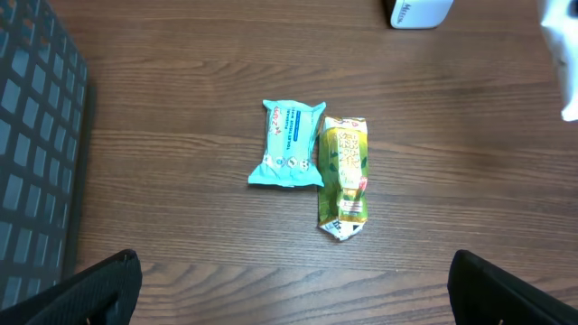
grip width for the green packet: 5 cm.
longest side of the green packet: 14 cm.
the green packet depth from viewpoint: 32 cm.
